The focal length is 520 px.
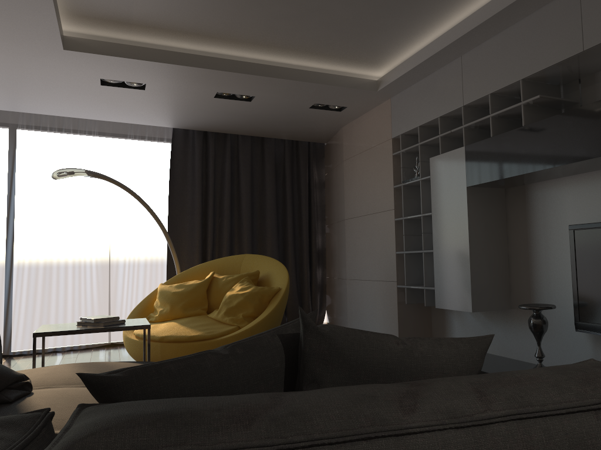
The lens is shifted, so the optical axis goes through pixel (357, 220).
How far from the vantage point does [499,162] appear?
12.0 ft

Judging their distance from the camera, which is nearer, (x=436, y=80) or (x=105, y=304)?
(x=436, y=80)

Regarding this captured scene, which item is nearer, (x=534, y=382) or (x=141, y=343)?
(x=534, y=382)

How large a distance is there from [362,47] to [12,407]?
352 centimetres

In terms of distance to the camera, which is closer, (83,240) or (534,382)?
(534,382)

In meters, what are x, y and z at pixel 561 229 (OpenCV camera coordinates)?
(1.44, 0.07, 3.62)

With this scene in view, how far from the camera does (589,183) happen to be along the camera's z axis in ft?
11.2

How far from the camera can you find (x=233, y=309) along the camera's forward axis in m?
4.24

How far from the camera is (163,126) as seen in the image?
6.40 metres

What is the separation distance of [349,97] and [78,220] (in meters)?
3.40

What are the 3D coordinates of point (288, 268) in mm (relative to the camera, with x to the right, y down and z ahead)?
(-900, 631, 6747)

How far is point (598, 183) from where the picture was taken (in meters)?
3.36

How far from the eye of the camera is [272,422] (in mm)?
751

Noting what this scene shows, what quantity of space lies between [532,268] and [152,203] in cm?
454

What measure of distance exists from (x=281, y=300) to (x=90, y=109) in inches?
114

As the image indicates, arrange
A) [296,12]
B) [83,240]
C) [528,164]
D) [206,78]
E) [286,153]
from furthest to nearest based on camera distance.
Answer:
[286,153], [83,240], [206,78], [296,12], [528,164]

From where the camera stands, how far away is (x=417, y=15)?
377 centimetres

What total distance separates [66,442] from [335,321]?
234 inches

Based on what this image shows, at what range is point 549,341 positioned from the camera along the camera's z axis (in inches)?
146

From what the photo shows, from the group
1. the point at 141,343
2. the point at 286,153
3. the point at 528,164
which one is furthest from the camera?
the point at 286,153

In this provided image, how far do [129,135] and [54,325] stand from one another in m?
3.52

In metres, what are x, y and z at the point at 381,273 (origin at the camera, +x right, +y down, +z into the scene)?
(0.25, 0.54, 5.21)

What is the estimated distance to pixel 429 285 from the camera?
452 centimetres
